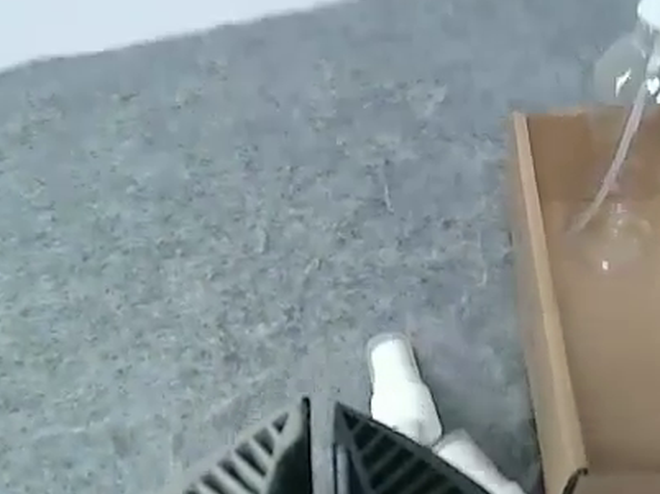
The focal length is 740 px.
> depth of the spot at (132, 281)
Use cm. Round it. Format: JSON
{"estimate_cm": 30}
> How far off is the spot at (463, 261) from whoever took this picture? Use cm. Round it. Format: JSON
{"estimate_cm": 28}
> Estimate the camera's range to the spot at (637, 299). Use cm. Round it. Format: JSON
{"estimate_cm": 29}
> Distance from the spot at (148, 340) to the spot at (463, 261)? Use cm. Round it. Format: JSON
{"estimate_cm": 12}
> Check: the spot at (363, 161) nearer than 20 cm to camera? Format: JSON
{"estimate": false}
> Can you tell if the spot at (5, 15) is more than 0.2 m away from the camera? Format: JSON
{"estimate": true}
